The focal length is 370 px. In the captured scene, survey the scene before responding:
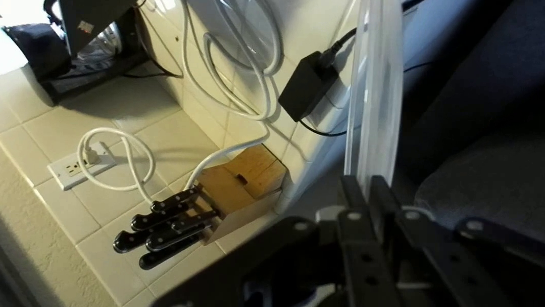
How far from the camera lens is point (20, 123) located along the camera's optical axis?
83.0 cm

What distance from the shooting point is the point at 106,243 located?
741 mm

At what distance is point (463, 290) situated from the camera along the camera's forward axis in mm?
82

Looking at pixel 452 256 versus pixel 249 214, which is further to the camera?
pixel 249 214

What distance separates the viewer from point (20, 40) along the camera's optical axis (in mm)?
745

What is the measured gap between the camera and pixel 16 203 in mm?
750

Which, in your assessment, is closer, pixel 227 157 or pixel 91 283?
pixel 91 283

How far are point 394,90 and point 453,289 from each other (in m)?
0.108

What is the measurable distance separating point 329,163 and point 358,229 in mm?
637

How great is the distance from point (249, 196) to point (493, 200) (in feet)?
1.337

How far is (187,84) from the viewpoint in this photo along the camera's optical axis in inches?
33.34

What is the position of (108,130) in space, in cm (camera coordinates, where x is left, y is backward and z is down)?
(30.0, -70.5, -4.2)

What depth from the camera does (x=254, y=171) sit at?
71.1cm

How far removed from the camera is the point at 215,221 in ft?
2.069

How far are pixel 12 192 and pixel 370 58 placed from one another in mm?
816

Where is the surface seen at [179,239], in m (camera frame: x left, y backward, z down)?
(0.138, -0.568, 0.130)

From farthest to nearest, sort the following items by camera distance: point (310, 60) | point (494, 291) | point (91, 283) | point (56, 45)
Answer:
point (56, 45) > point (91, 283) > point (310, 60) > point (494, 291)

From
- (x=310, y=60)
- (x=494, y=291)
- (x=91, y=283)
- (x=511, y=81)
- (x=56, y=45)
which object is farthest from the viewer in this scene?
(x=56, y=45)

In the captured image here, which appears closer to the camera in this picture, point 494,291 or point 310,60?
point 494,291

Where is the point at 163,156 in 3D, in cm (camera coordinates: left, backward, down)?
(24.7, -86.0, 0.7)

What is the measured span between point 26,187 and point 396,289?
0.858 meters

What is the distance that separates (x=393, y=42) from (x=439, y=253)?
105 millimetres

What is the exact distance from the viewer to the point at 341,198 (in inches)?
5.91
